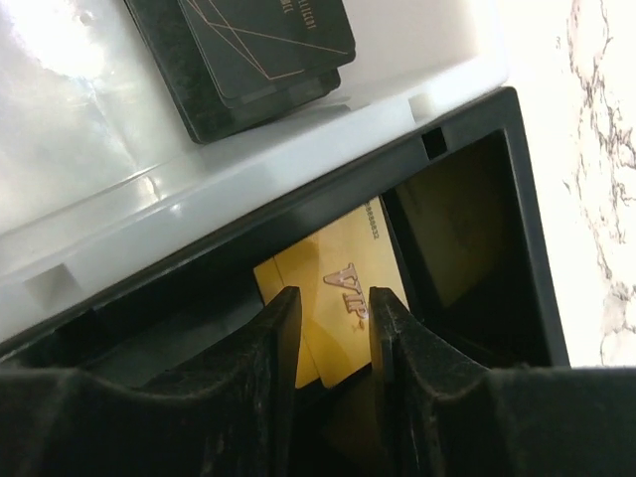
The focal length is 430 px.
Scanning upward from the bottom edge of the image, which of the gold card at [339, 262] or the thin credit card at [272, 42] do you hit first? The gold card
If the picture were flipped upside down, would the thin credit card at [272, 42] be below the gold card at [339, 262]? Yes
